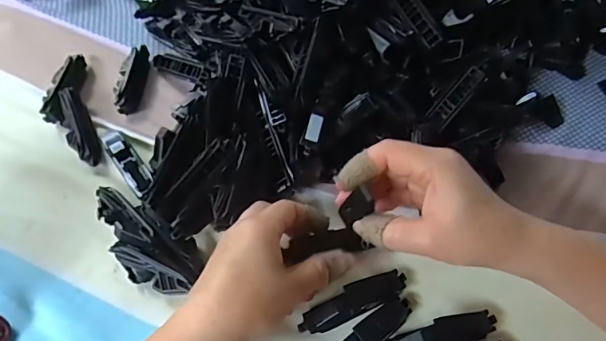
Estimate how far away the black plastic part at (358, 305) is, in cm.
32.1
